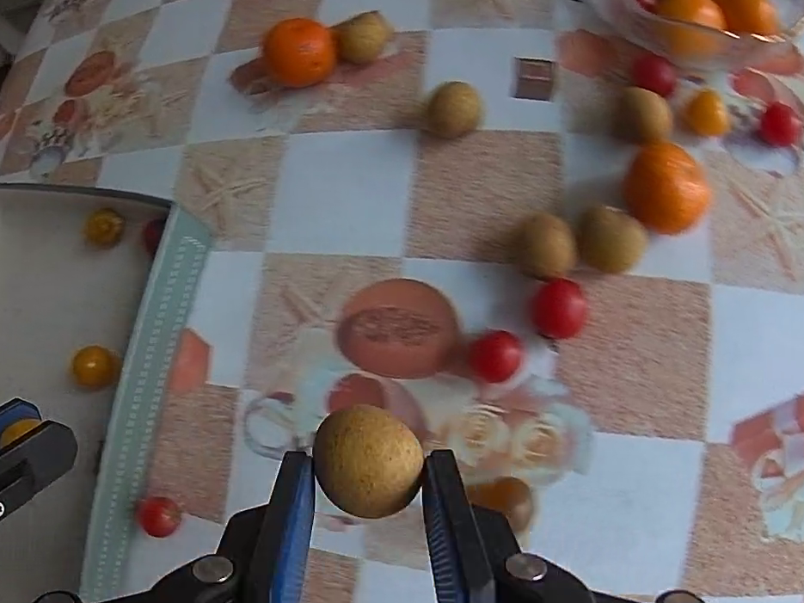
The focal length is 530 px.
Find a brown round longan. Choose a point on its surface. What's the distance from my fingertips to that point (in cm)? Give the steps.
Where the fingertips would meet: pixel (370, 481), depth ≈ 12.9 cm
Brown round longan: pixel (368, 472), depth ≈ 10.5 cm
Ahead = object depth − fingertip depth = 10.5 − 12.9 = -2.4 cm
Right of the fingertips ≈ -0.1 cm
Down from the fingertips ≈ -0.9 cm
Total distance = √(ahead² + right² + down²) = √((-2.4)² + (-0.1)² + (-0.9)²) = 2.6 cm
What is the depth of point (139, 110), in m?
0.286
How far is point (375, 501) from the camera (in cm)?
10.7
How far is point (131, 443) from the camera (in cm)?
22.1
